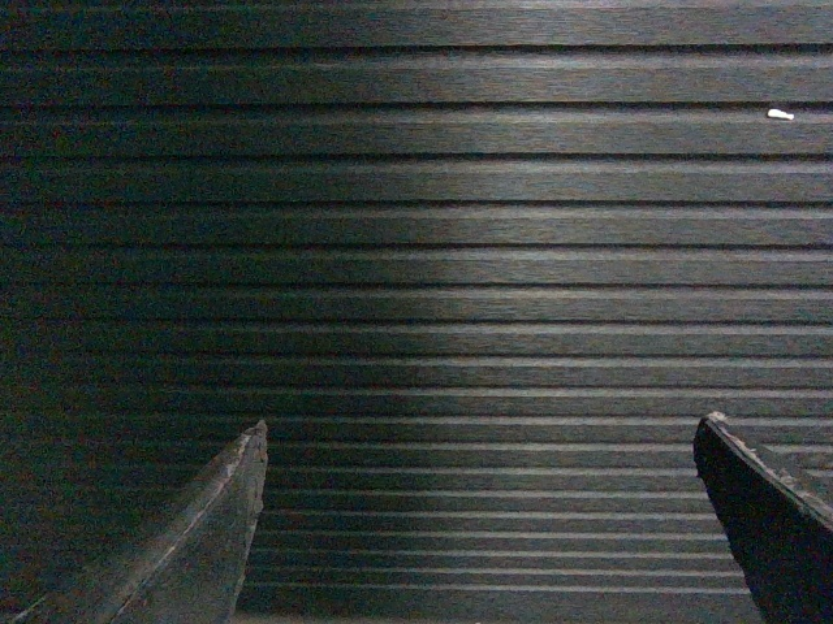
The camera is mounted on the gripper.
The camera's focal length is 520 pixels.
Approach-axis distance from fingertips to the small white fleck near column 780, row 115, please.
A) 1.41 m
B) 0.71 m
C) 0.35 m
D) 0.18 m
D) 0.18 m

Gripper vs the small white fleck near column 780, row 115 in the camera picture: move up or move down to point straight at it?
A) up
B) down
A) up

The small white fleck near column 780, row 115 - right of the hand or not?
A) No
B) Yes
B) Yes

